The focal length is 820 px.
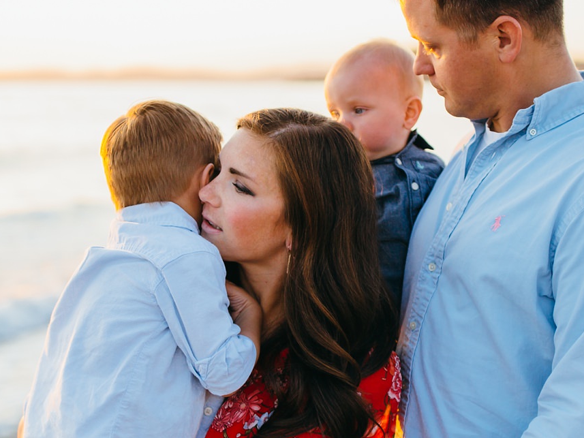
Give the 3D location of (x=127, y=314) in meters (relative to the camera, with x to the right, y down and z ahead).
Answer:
(-0.38, 0.23, 1.92)

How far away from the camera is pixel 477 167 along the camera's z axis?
2078 millimetres

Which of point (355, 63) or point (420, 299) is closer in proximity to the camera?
point (420, 299)

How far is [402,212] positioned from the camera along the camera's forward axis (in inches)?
94.3

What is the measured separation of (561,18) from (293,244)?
853 mm

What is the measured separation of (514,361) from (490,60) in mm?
720

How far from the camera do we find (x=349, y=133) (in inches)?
82.6

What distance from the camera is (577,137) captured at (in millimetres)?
1874

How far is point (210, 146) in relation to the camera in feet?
7.33

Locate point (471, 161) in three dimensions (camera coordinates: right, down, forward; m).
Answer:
(0.47, -0.15, 2.13)

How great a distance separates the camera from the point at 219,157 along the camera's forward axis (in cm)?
218

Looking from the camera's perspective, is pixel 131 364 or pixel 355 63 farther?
pixel 355 63

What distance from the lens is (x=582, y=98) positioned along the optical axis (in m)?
1.95

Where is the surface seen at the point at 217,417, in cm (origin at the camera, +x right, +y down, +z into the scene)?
(-18, 49, 198)

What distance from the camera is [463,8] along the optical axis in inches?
76.6

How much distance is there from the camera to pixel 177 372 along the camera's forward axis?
1.93 meters

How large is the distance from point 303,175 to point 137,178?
0.46 meters

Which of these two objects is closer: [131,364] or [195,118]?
[131,364]

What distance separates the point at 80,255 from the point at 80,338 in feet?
37.2

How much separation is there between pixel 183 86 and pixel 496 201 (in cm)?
6582

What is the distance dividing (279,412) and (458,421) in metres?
0.44
